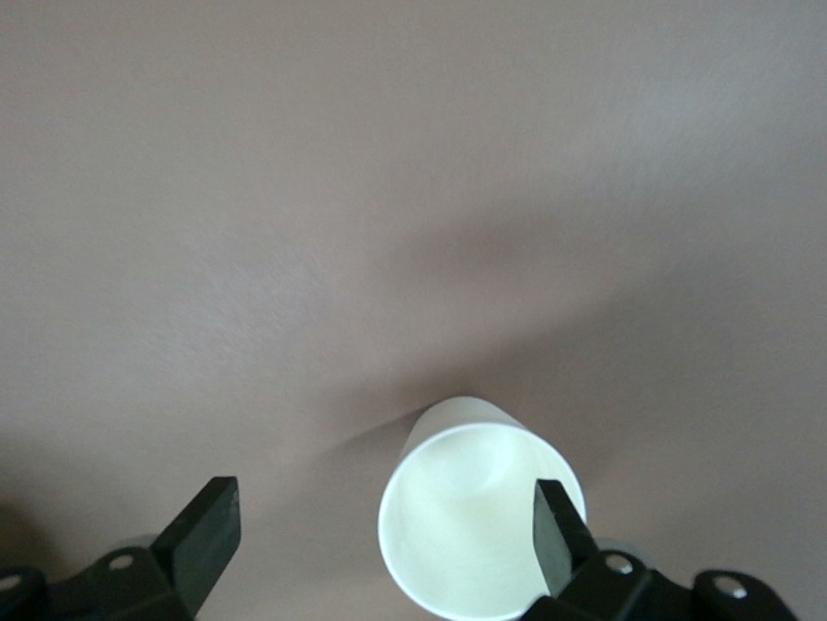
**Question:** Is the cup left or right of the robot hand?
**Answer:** Right

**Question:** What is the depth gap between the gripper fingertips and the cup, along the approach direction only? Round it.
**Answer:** 9 cm

